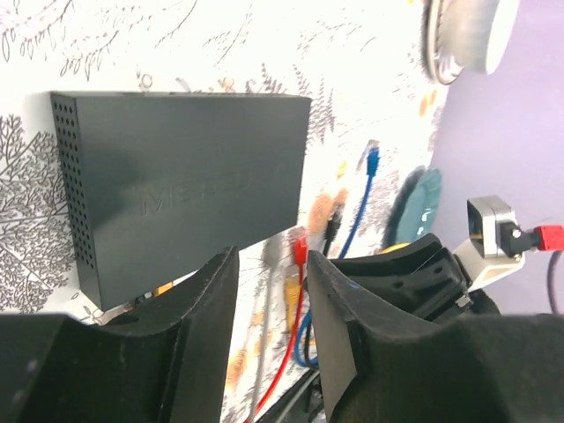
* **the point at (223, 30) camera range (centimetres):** 19.9
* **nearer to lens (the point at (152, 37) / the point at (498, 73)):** point at (152, 37)
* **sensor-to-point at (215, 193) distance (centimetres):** 19.9
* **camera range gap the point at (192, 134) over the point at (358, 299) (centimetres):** 8.4
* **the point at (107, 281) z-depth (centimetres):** 16.2
